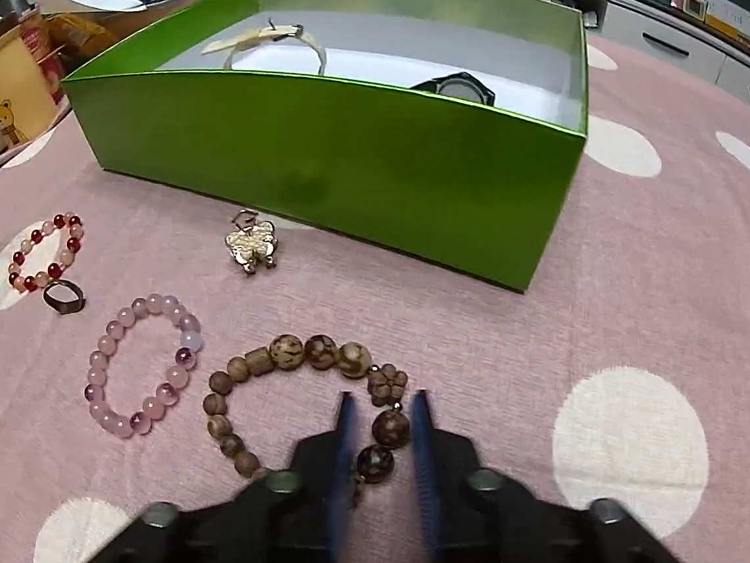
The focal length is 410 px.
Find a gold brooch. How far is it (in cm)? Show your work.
Position in the image: (252, 243)
Endpoints: (228, 248), (274, 232)
Apparent size = √((274 − 228)² + (248 − 232)²) = 49 px
True size ≈ 2.0 cm
Distance from the camera = focal length × true size ÷ apparent size = 410 × 2.0 ÷ 49 = 16.7 cm
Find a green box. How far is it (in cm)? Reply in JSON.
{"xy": [460, 183], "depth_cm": 12.6}
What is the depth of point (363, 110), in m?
0.12
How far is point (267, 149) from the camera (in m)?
0.15
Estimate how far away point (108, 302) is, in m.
0.15
